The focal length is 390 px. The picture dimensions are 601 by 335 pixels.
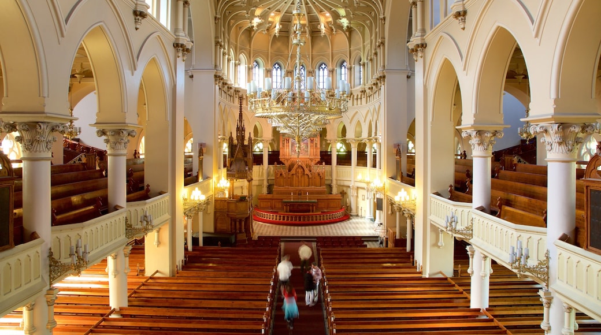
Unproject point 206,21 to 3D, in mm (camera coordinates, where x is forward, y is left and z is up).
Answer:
(20156, 4802, 7492)

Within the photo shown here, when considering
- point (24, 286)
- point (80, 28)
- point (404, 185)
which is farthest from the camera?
point (404, 185)

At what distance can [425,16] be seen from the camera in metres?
14.6

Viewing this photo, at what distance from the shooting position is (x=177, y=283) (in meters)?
12.9

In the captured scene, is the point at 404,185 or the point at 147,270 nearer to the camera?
the point at 147,270

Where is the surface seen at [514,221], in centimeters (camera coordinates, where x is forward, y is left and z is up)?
(996, -540, -137)

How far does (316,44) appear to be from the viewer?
30719mm

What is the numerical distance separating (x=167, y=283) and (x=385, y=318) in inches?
277

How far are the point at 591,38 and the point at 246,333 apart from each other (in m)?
9.06

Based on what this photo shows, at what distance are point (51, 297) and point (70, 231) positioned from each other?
1.44 m

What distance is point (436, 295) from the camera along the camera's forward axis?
468 inches

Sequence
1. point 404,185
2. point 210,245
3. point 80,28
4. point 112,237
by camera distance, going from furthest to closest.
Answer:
point 210,245 → point 404,185 → point 112,237 → point 80,28

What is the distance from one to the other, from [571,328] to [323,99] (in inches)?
372

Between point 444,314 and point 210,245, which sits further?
point 210,245

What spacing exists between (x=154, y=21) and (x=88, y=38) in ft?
9.95

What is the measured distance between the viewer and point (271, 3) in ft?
76.5

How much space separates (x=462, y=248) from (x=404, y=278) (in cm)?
683

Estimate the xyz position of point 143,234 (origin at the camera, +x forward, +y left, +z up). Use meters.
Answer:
(11.77, 4.69, -2.01)

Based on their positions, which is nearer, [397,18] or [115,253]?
[115,253]

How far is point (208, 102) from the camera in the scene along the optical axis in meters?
20.5

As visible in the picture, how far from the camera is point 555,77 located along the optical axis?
285 inches

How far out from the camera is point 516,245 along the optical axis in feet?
27.7

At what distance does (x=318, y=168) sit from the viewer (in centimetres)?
3066
